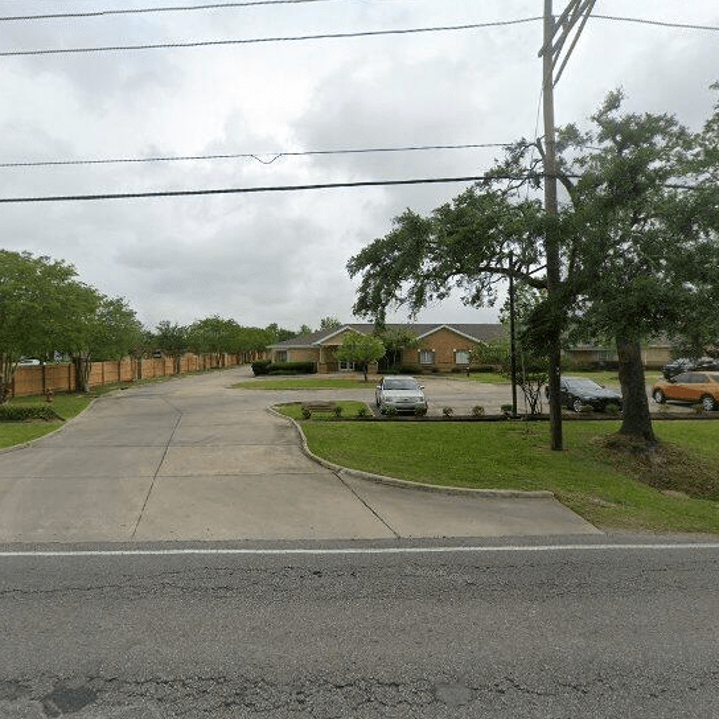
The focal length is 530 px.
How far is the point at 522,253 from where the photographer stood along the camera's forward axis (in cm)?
1226

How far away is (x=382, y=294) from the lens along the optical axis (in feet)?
45.1

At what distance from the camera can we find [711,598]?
477 cm

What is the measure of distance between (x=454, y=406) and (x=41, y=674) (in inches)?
804

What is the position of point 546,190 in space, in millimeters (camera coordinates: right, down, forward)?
(4214, -3801, 11969)

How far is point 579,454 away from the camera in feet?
40.7

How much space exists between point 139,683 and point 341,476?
6.47 m

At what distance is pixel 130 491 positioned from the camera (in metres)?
8.67

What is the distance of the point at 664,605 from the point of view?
459 cm

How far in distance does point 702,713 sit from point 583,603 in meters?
1.50

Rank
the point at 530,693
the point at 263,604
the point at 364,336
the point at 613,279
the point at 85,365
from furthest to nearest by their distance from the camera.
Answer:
the point at 364,336
the point at 85,365
the point at 613,279
the point at 263,604
the point at 530,693

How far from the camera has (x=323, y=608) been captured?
14.8ft

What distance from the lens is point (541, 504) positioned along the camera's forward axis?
8.29 meters

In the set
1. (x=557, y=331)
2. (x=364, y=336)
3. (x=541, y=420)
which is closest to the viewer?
(x=557, y=331)

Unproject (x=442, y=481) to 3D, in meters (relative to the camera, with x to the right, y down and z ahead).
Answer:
(1.44, 2.13, 9.28)

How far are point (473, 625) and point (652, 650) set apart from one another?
1.25 metres

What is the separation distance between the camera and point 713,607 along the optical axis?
457cm

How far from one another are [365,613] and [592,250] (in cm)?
844

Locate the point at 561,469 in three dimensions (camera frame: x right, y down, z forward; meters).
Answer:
(4.02, 2.20, 10.64)

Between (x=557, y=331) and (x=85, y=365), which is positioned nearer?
(x=557, y=331)

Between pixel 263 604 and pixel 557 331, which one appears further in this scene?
pixel 557 331

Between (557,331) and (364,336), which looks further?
(364,336)

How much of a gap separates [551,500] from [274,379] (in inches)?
1309
